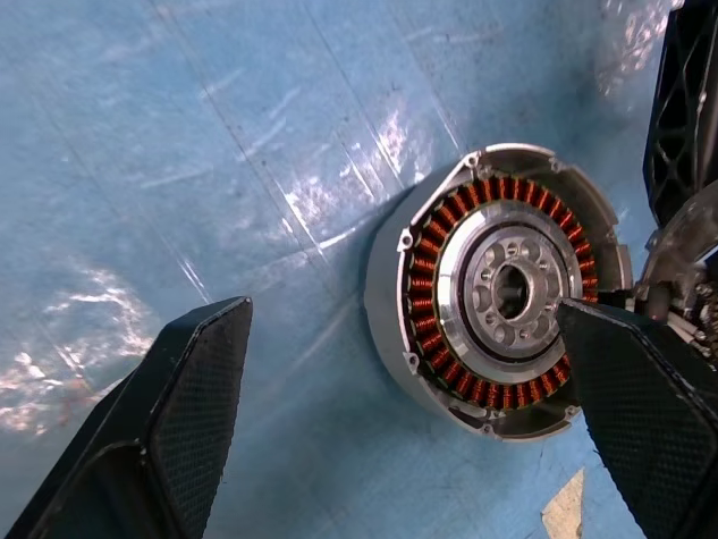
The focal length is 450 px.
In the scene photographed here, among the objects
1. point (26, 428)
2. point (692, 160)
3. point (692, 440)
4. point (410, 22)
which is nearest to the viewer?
point (692, 440)

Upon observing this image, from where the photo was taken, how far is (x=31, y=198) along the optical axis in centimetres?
11.3

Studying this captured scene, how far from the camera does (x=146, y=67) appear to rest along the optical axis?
0.416ft

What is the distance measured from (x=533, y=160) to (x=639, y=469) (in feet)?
0.334

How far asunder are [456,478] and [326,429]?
2.28 inches

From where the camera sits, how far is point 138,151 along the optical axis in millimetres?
125

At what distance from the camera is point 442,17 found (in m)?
0.170

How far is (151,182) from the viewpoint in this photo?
0.413 ft

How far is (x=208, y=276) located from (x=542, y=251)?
0.107 meters

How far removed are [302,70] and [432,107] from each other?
0.050 meters

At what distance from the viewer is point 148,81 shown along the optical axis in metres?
0.127

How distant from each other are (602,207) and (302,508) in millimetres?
141

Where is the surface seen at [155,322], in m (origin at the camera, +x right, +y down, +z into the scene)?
(-0.057, 0.015, 0.125)

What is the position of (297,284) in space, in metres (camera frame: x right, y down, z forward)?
(-0.019, 0.005, 0.142)

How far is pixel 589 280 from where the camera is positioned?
0.157 metres

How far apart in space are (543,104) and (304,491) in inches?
6.96

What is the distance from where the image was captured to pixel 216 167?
13.4 centimetres

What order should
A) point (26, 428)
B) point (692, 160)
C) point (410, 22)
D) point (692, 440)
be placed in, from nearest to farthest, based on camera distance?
point (692, 440)
point (26, 428)
point (692, 160)
point (410, 22)

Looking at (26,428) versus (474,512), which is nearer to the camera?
(26,428)

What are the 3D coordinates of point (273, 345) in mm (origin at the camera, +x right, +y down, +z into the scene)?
(-26, 24, 138)

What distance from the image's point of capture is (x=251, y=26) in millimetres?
140

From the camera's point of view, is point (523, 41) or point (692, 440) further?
point (523, 41)

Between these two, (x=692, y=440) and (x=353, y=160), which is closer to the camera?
(x=692, y=440)
